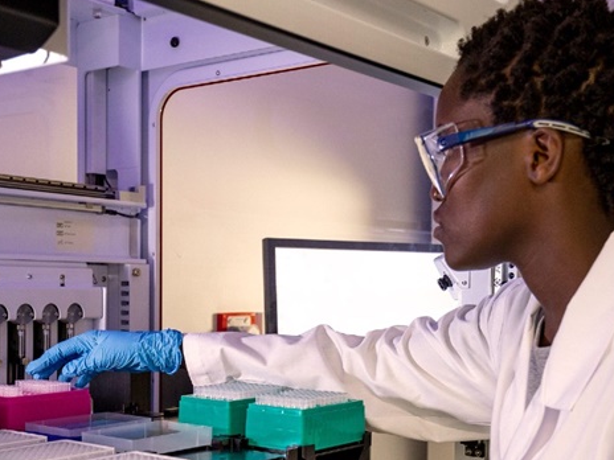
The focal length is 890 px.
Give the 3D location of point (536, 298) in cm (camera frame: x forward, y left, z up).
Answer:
(145, -38, -11)

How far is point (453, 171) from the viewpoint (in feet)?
4.53

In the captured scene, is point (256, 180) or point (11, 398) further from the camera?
point (256, 180)

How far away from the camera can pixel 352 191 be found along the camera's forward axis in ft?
11.7

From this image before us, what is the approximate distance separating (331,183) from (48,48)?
7.78ft

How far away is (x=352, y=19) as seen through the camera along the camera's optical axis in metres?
1.39

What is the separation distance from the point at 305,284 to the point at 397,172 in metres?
1.18

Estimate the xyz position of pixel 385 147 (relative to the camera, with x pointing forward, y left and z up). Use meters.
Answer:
(3.87, -0.34, 0.36)

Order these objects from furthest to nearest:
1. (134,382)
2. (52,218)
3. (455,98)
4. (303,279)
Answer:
(303,279) > (52,218) > (134,382) > (455,98)

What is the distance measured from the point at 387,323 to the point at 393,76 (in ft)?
5.99

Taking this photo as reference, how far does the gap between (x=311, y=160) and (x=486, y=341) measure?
1722mm

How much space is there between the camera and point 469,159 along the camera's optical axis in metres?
1.34

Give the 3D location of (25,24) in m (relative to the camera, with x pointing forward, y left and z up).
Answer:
(1.01, 0.32, 0.23)

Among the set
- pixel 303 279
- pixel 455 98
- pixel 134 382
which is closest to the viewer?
pixel 455 98

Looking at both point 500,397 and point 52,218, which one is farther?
point 52,218

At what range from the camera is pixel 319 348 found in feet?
6.11

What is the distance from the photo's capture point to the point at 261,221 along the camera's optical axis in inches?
123

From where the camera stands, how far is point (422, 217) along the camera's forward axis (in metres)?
4.11

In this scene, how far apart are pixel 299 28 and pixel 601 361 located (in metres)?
0.63

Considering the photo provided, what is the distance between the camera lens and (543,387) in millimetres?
1276

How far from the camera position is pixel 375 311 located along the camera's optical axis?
321cm

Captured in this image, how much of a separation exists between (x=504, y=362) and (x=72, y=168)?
1.67m
